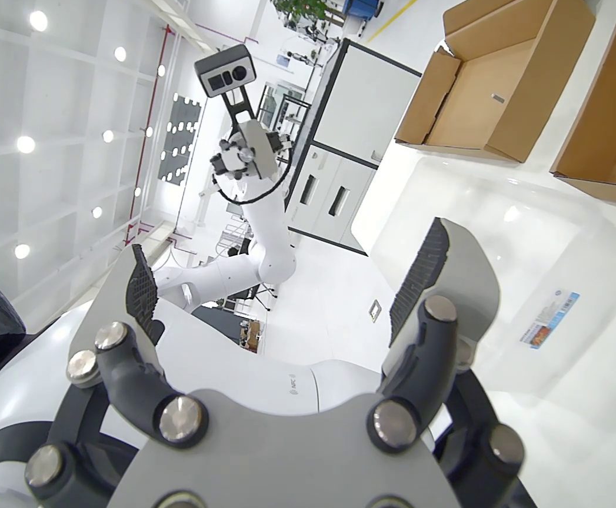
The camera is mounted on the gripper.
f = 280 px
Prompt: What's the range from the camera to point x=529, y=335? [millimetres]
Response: about 259 mm

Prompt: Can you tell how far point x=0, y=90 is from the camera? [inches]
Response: about 94.8 in

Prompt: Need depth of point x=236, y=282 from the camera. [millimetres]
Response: about 601 mm

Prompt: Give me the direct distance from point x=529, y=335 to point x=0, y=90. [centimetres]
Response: about 437.7 cm

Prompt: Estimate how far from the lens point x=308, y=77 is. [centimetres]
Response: about 499.5 cm

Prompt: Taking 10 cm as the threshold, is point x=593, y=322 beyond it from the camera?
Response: yes

